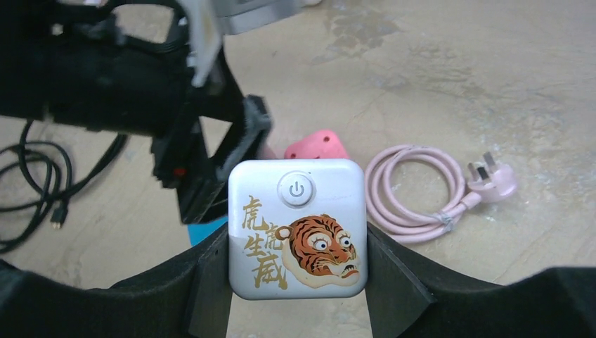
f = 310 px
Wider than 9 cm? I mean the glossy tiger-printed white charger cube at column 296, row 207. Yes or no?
No

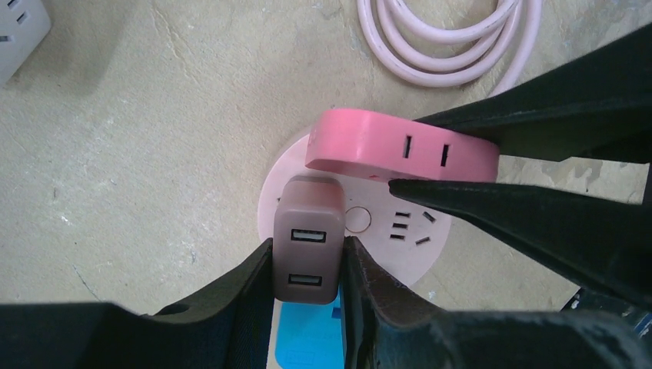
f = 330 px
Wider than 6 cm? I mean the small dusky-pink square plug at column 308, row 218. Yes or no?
No

